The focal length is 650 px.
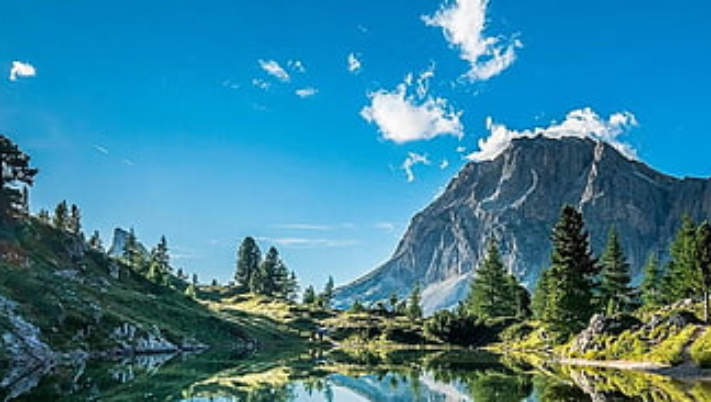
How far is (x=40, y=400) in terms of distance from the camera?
46.8m

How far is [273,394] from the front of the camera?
5640 centimetres

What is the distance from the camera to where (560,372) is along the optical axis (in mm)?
77298

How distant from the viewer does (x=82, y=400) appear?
4795 cm

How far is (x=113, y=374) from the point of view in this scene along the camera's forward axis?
250ft

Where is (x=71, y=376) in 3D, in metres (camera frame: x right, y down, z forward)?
(-31.38, 19.63, 71.31)

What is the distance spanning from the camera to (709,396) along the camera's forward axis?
1885 inches

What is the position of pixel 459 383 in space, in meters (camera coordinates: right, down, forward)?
(10.87, 19.08, 66.37)

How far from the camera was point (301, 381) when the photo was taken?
71605 mm

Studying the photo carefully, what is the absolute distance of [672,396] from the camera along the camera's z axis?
4813 cm

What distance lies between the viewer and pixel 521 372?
78270 mm
